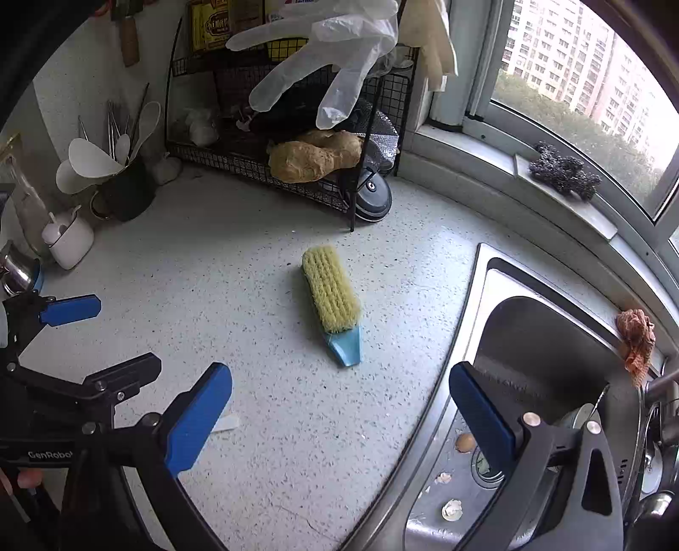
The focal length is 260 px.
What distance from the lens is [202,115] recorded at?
1.049 ft

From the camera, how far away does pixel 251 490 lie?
0.150 metres

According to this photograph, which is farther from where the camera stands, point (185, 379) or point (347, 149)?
point (347, 149)

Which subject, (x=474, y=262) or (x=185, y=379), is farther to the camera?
(x=474, y=262)

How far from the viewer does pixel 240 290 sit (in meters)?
0.248

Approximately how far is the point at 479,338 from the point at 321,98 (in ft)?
1.008

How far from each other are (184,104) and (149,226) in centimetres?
24.8

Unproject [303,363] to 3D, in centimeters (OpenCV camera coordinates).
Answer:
(-3.2, 6.3, 21.2)

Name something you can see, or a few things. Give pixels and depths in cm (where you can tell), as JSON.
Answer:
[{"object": "yellow-bristled scrub brush", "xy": [333, 301], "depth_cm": 21.4}, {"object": "drain", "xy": [483, 465]}, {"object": "eggshell fragments", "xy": [450, 508]}]

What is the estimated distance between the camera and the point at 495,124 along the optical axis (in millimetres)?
294

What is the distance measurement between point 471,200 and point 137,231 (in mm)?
496

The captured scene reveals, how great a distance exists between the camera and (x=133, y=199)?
28.7 centimetres

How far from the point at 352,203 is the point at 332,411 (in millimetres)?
202

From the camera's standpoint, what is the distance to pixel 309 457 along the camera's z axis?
170 mm

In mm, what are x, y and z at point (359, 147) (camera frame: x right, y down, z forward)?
(19, -143, 236)

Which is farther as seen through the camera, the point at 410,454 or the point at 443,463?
the point at 443,463

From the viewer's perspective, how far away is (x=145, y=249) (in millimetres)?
275

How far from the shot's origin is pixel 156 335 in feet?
0.706
